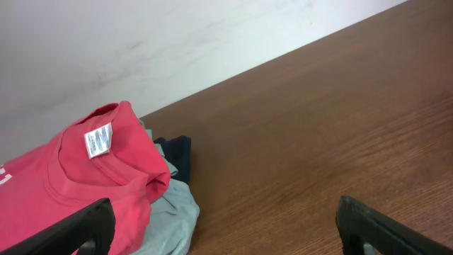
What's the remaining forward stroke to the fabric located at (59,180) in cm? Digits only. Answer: 11.7
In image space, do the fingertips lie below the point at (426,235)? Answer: No
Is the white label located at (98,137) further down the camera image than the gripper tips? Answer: No
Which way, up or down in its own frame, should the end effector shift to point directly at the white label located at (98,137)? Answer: down
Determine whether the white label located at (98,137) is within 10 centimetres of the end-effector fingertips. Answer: No
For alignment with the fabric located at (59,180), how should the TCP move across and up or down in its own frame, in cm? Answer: left 17.5; down 8.2
